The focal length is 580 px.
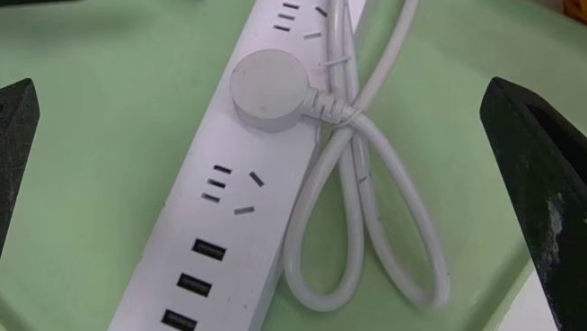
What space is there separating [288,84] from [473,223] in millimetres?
98

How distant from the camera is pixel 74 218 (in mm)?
257

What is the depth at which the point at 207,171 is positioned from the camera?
23.2 centimetres

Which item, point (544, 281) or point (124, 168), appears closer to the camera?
point (544, 281)

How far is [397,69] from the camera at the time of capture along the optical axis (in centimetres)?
28.7

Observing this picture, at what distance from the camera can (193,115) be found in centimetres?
27.8

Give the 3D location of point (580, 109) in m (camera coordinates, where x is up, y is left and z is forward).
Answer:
(0.026, -0.125, 0.278)

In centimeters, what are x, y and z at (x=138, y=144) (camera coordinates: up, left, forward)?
(1.0, 7.4, 27.2)

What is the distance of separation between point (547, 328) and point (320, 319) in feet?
0.28

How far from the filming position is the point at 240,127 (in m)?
0.24

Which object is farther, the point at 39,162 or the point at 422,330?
the point at 39,162

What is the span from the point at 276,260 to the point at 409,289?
0.05 metres

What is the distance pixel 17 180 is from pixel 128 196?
16.3 centimetres

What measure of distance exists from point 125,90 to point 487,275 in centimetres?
18.3

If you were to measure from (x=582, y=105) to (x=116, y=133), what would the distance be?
0.700 ft

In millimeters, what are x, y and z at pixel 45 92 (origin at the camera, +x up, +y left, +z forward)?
(37, 128, 284)

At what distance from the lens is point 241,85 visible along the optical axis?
23.0 cm

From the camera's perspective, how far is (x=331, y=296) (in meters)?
0.24

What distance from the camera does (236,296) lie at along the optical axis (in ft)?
0.70

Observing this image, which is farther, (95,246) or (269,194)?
(95,246)

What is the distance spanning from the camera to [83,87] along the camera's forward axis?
0.933 ft

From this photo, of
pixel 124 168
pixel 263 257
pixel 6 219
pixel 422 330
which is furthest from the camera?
pixel 124 168

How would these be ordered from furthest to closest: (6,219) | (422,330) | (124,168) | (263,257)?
(124,168) > (422,330) > (263,257) > (6,219)
